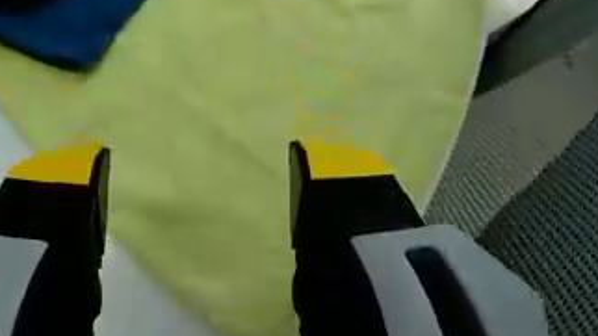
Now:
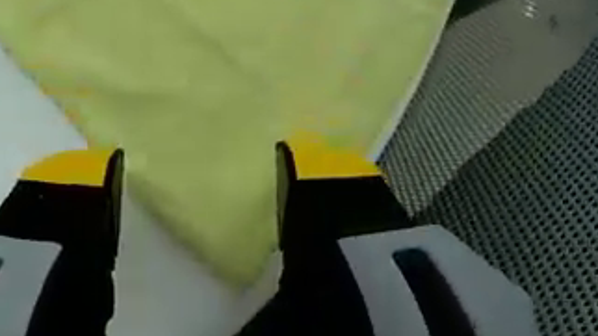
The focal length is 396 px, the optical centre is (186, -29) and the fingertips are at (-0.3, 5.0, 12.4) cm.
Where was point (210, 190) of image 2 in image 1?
[249, 292]
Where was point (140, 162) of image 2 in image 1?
[181, 270]
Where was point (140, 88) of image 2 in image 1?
[176, 202]
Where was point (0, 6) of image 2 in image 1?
[37, 123]
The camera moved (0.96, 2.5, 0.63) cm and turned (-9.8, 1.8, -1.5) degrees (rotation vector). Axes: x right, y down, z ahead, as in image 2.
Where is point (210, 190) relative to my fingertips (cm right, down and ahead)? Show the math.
Same point in image 1: (249, 292)
Lens distortion: too large to triangulate
Estimated depth ≈ 13.8 cm
Right of the camera ≈ 1.0 cm
Down from the camera ≈ 8.6 cm
From the fingertips = (right, down, depth) − fingertips = (1.0, 8.6, 13.8) − (-0.3, 5.0, 12.4) = (1.3, 3.6, 1.4) cm
Between the fingers? no
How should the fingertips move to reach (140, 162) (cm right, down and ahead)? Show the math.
Same point in image 1: (181, 270)
Lens distortion: too large to triangulate
Estimated depth ≈ 14.3 cm
Right of the camera ≈ -1.8 cm
Down from the camera ≈ 7.6 cm
From the fingertips = (right, down, depth) − fingertips = (-1.8, 7.6, 14.3) − (-0.3, 5.0, 12.4) = (-1.5, 2.6, 1.9) cm
Between the fingers? no
